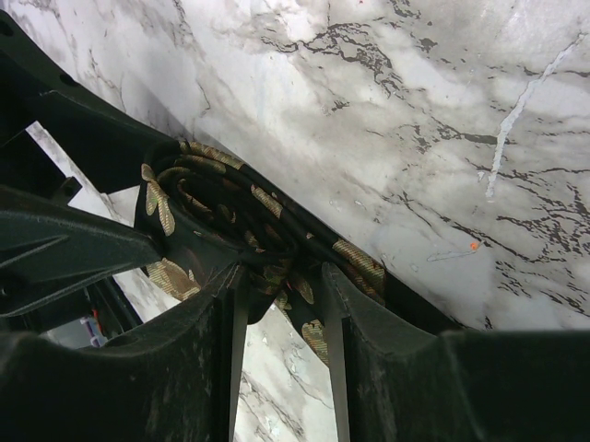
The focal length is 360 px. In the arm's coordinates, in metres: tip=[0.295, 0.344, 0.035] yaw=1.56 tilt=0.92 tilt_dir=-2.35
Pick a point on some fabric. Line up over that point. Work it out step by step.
Fabric: at (214, 214)
Going straight down, the gripper lands at: (283, 270)
Gap right in the picture ≈ -0.034 m
Gap up in the picture ≈ 0.021 m
Picture right, in the arm's axes = (cos(yaw), sin(yaw)) = (cos(1.56), sin(1.56)) = (0.011, 1.000)
Picture up, in the arm's axes = (-sin(yaw), cos(yaw)) = (-1.000, 0.011)
Move = gap right * picture right + gap up * picture up = -0.034 * (0.011, 1.000) + 0.021 * (-1.000, 0.011) = (-0.021, -0.034) m
Goal = tip + move = (0.295, 0.344) + (-0.021, -0.034) = (0.274, 0.310) m
Length of the move = sqrt((-0.021)^2 + (-0.034)^2) = 0.040 m
Already lined up (within 0.02 m)? 0.040 >= 0.02, so no
